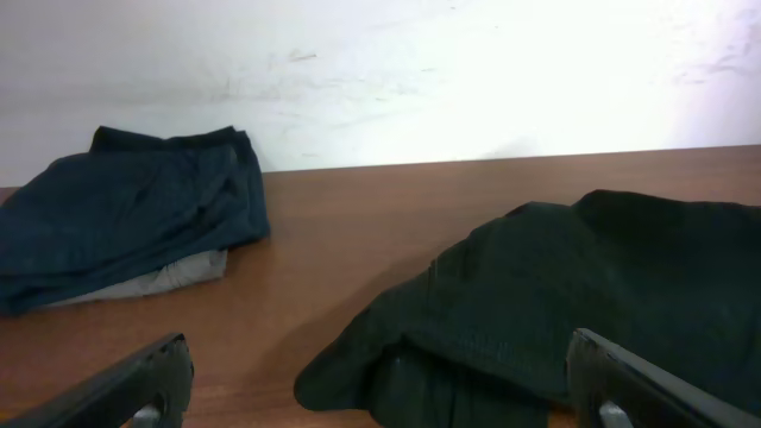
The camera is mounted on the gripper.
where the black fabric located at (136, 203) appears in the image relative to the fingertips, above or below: above
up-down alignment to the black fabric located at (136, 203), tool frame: down: 0.109 m
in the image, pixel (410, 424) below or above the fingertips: below
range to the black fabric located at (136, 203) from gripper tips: 0.446 m
